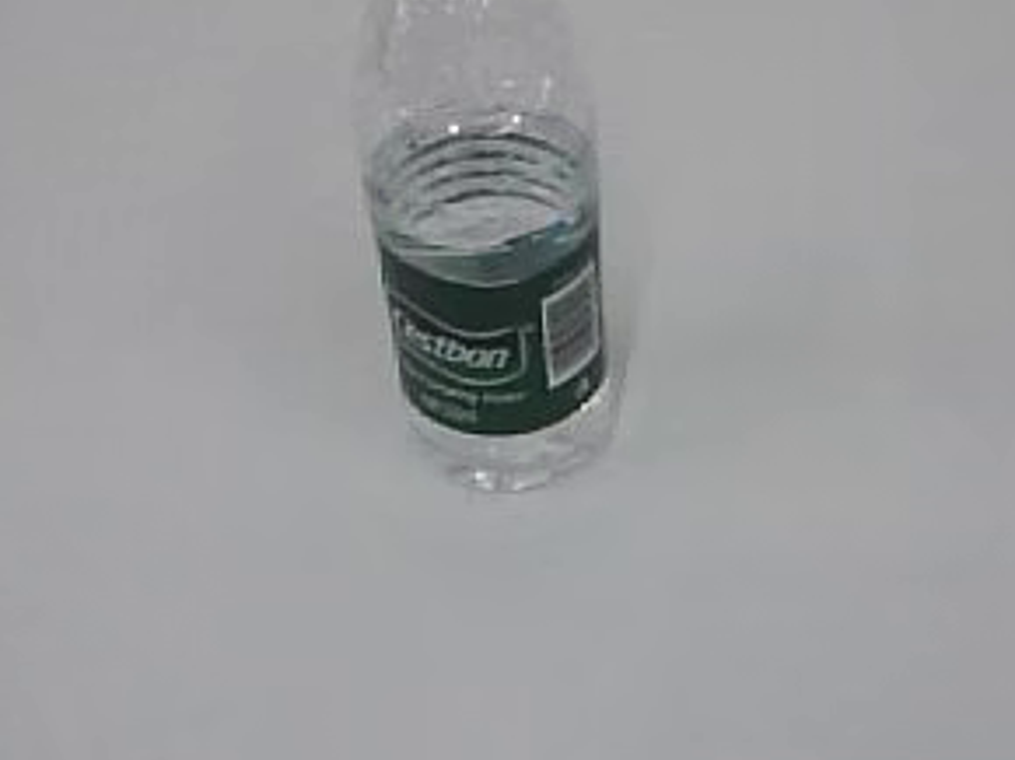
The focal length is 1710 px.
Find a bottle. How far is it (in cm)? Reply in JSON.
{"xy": [484, 173], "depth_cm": 40.6}
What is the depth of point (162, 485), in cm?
47.7
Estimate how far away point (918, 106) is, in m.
0.59
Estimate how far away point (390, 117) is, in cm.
40.1
